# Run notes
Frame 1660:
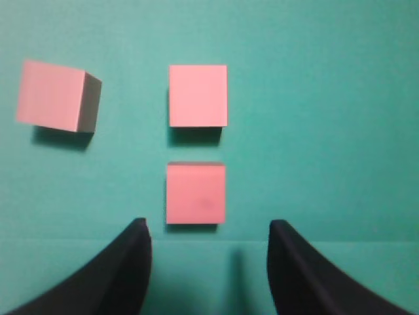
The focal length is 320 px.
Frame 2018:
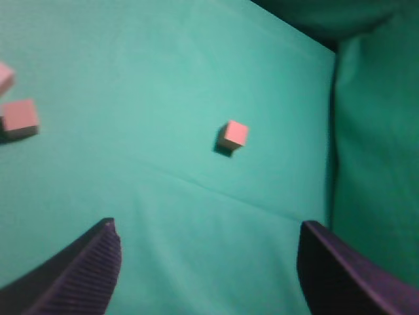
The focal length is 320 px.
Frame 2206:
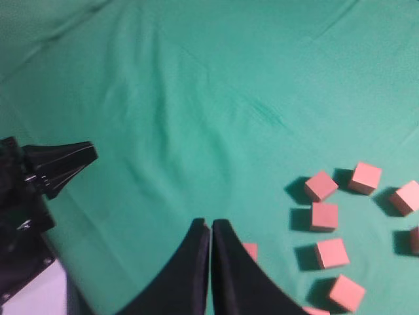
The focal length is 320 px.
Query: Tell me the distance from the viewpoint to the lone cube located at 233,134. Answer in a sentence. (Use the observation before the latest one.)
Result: The lone cube located at 233,134 lies at roughly 0.447 m from the camera.
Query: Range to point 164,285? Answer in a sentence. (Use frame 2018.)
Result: From where the picture was taken, point 164,285 is about 0.380 m away.
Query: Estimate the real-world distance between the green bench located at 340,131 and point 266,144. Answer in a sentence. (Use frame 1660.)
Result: A string stretched from the green bench located at 340,131 to point 266,144 would measure 0.046 m.
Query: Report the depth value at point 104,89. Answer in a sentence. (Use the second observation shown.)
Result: Along the camera's viewing axis, point 104,89 is 0.420 m out.
